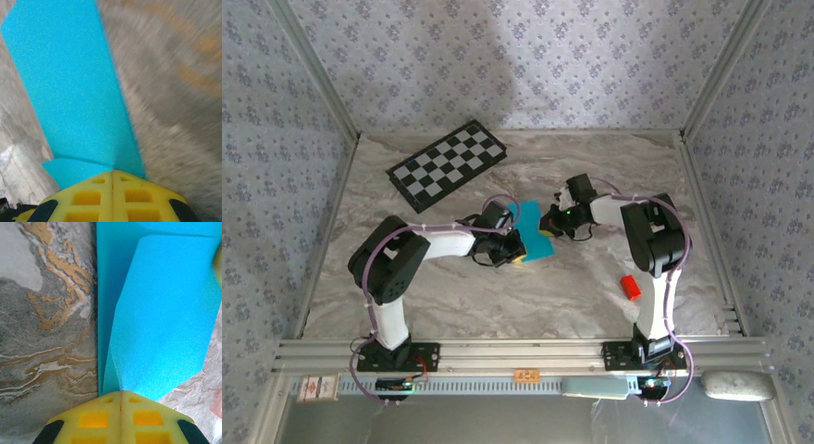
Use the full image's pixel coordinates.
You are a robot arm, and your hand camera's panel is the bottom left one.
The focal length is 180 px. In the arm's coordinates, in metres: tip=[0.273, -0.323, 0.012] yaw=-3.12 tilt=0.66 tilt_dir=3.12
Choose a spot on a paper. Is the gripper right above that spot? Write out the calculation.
Paper: at (165, 305)
Going straight down, the gripper lands at: (118, 400)
Error right in the image ≈ 0.028 m
Error up in the image ≈ 0.045 m
Image right, in the arm's axes = (cos(yaw), sin(yaw)) = (cos(-3.12), sin(-3.12)) = (-1.000, -0.022)
Image up, in the arm's axes = (-sin(yaw), cos(yaw)) = (0.022, -1.000)
Move = error right × image right + error up × image up = 0.028 × (-1.000, -0.022) + 0.045 × (0.022, -1.000) = (-0.027, -0.046) m
New position = tip + move = (0.273, -0.323) + (-0.027, -0.046) = (0.246, -0.369) m
Length of the move = √((-0.027)² + (-0.046)²) = 0.053 m
Lined up (within 0.02 m)? 0.053 ≥ 0.02, so no
